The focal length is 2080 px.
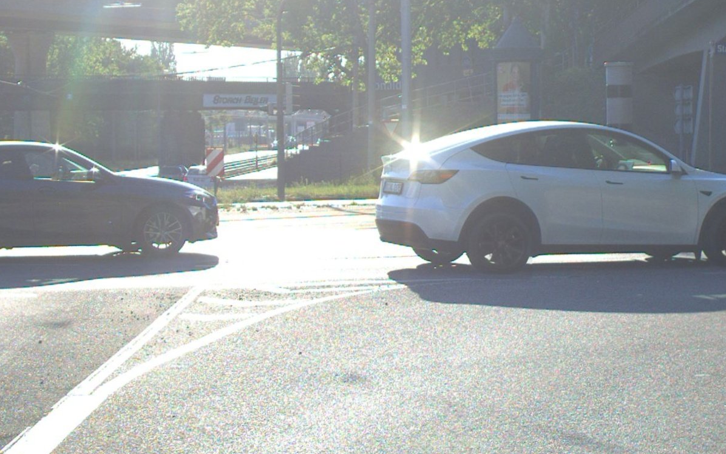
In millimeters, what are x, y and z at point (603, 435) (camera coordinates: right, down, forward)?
(1227, 1058, 10644)

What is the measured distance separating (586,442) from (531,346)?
4.60 meters

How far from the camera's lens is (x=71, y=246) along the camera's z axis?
25154mm

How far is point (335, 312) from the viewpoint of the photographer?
17846mm

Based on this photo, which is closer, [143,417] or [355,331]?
[143,417]

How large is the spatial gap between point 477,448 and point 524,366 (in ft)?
12.1

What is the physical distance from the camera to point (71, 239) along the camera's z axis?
24.9 m

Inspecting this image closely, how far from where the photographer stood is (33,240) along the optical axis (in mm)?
24678

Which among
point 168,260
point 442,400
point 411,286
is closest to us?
point 442,400

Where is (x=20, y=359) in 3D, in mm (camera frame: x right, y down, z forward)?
(-2344, 896, 14326)

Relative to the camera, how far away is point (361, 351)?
14739 mm

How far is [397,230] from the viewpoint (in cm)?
2203

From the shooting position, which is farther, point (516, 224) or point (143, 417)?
point (516, 224)

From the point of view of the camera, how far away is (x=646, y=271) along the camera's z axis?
22872mm

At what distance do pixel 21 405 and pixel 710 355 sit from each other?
5169 mm

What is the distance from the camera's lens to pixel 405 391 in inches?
493

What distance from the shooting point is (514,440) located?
34.4 feet

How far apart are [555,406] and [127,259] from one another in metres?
13.7

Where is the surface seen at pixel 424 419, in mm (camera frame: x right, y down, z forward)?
(330, 1034, 11285)

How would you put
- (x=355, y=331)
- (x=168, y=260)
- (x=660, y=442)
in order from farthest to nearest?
(x=168, y=260)
(x=355, y=331)
(x=660, y=442)

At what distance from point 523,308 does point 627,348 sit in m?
3.16

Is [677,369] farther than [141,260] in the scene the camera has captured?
No

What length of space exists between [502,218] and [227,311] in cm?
534
